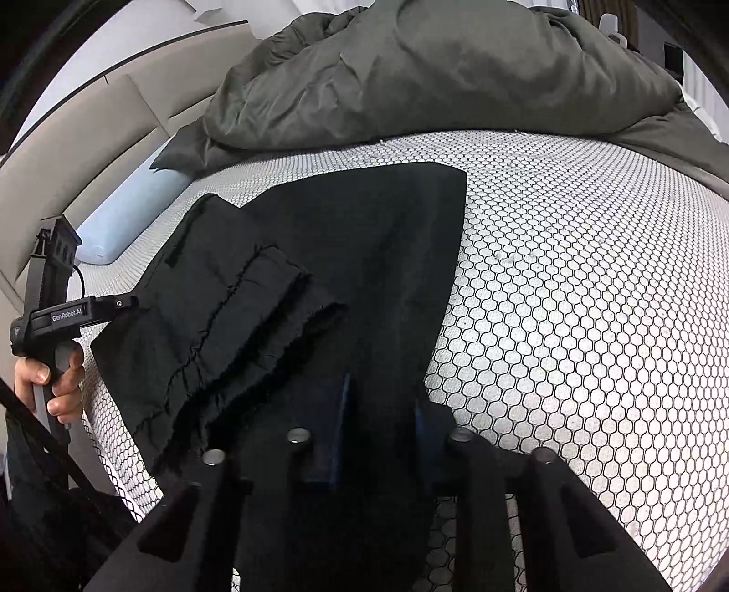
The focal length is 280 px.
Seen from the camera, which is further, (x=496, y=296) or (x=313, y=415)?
(x=496, y=296)

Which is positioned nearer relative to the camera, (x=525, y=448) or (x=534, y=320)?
(x=525, y=448)

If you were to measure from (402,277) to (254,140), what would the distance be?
561 millimetres

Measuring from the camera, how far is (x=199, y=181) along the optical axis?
0.61 m

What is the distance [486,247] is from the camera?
0.20 meters

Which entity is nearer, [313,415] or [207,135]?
[313,415]

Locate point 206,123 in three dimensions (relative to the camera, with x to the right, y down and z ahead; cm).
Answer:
(-45.1, -50.6, 51.4)

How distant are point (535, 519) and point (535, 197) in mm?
269

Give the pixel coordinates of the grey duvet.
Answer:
(456,68)

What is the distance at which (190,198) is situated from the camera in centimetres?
53.7

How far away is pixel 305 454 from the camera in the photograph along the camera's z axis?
0.216 feet

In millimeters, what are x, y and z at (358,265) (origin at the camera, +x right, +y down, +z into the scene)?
(-10, -29, 172)

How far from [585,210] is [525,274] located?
0.12 metres

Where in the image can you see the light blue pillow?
(128, 214)

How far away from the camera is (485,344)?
15.7cm

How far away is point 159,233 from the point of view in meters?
0.47

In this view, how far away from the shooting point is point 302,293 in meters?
0.15

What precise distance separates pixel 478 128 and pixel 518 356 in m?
0.38

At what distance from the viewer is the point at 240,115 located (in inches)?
18.80
